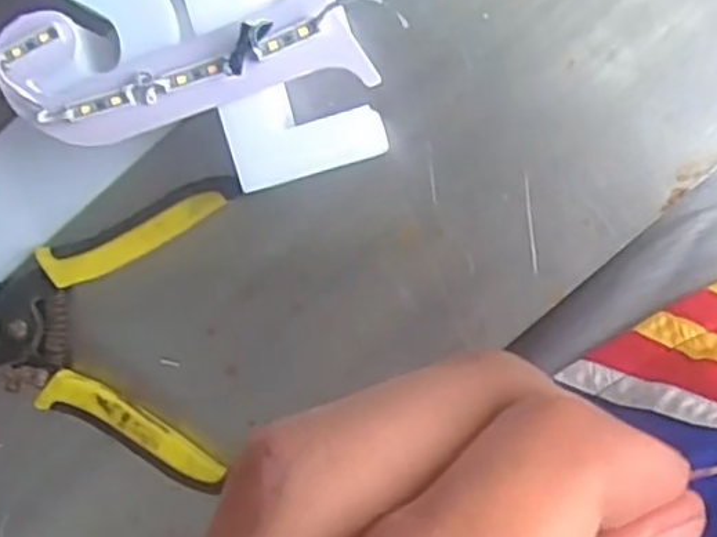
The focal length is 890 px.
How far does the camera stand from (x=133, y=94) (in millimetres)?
331

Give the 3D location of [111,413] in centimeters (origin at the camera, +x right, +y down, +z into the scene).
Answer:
(-10.8, 6.3, 38.9)

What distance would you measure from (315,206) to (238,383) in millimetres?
86

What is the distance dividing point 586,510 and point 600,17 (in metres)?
0.309

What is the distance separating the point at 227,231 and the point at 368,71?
10.2 centimetres

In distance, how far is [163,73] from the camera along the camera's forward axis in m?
0.328

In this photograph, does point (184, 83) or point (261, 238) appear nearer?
point (184, 83)

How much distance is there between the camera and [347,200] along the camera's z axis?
38.0 centimetres

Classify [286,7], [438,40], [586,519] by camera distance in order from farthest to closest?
1. [438,40]
2. [286,7]
3. [586,519]

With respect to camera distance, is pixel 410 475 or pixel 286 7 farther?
pixel 286 7

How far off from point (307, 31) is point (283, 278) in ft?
0.373

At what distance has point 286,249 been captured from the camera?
1.274 ft

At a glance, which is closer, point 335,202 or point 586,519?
point 586,519

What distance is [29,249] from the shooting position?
0.392 metres

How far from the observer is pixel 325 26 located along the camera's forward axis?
32.3cm

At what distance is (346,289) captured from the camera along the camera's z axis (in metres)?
0.387

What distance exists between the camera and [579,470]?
0.091 m

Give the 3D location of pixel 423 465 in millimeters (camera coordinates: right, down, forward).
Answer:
(7, 21, 95)

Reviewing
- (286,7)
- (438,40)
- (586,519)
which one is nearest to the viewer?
(586,519)

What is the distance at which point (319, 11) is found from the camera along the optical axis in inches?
12.65

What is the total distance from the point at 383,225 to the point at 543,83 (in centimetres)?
8.8

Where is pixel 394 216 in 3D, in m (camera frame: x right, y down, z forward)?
(0.015, -0.022, 0.379)

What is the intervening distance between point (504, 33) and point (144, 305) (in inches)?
7.59
